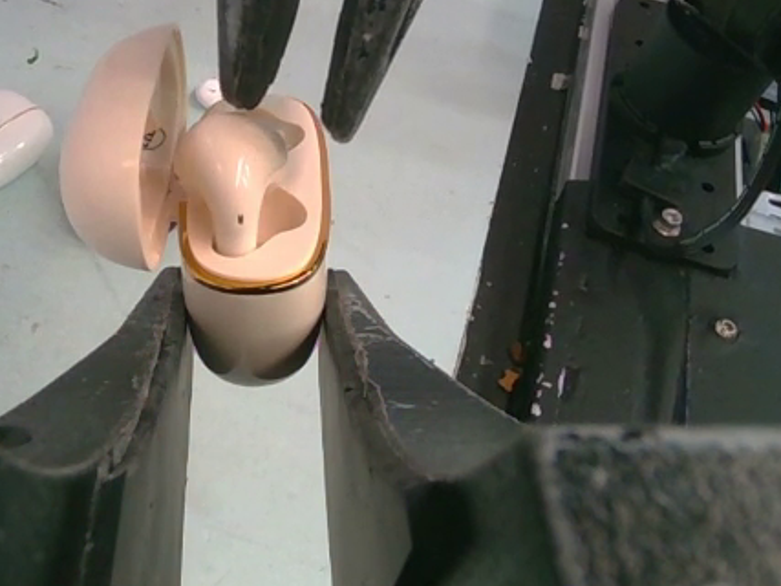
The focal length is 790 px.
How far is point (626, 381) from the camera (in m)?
0.33
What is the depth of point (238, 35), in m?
0.10
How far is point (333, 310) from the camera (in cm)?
12.1
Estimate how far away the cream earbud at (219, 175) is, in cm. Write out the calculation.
True size ≈ 1.4 cm
Endpoints: (175, 159), (267, 192)
Size in pixels = √((267 − 175)² + (192 − 159)²) = 98 px
Distance = focal length × true size / size in pixels = 790 × 1.4 / 98 = 11.3 cm
